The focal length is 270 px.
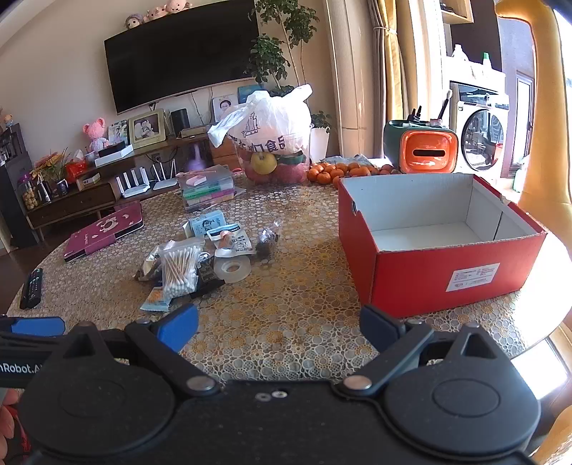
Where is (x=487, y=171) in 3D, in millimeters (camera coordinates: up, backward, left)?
(568, -1547, -1603)

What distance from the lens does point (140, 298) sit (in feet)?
1.297

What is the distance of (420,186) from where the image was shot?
41.6 centimetres

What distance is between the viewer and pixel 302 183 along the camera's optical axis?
697 mm

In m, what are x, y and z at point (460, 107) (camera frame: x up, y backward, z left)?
(0.888, -1.270, -1.168)

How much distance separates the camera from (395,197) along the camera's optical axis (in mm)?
429

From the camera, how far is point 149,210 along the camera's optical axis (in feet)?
2.311

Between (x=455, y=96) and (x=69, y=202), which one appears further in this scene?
(x=69, y=202)

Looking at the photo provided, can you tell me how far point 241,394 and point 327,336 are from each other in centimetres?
26.8

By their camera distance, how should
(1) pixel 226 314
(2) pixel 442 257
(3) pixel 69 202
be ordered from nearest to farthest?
(2) pixel 442 257 → (1) pixel 226 314 → (3) pixel 69 202

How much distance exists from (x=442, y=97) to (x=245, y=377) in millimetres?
1788

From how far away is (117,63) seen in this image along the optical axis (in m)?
1.402

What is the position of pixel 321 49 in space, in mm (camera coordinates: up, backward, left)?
(1367, -1489, -289)

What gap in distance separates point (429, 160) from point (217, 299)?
0.621 m

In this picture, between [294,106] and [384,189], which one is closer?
[384,189]

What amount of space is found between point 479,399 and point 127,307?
0.458 m

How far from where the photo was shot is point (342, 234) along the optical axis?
1.428 feet

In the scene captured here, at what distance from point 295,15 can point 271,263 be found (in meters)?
1.779

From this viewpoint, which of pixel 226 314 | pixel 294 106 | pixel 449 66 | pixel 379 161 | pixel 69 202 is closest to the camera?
pixel 226 314

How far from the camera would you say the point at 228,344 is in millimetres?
309

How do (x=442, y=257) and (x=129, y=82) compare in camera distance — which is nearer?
(x=442, y=257)

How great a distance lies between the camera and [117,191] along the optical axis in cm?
178.7

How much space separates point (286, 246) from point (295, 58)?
1667mm
